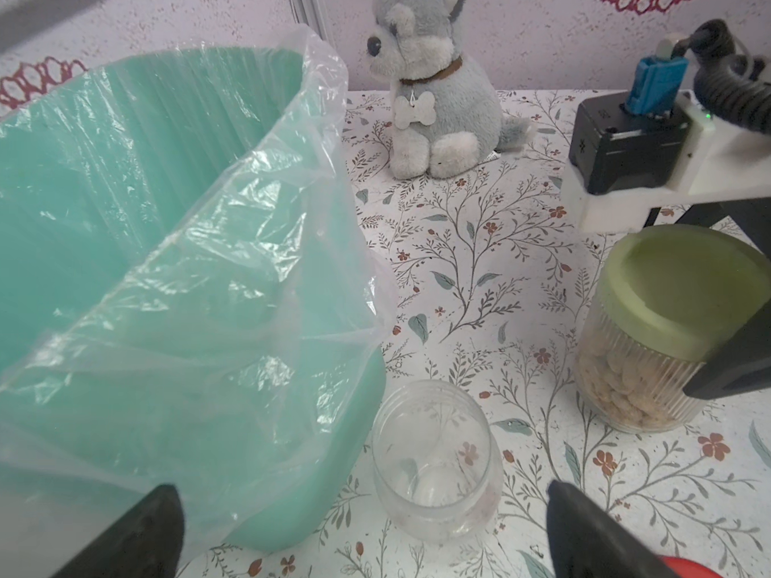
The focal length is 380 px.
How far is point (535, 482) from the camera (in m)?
0.28
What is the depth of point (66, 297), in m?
0.25
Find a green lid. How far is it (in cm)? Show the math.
Position in the image: (683, 282)
Endpoints: (627, 334), (730, 236)
Size in pixels = sqrt((730 - 627)^2 + (334 - 236)^2) = 142 px
True size: about 8.1 cm
Depth = focal length * true size / size in pixels = 380 * 8.1 / 142 = 21.7 cm
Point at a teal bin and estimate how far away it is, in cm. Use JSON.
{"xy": [122, 317], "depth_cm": 10.6}
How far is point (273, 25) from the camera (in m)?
0.68
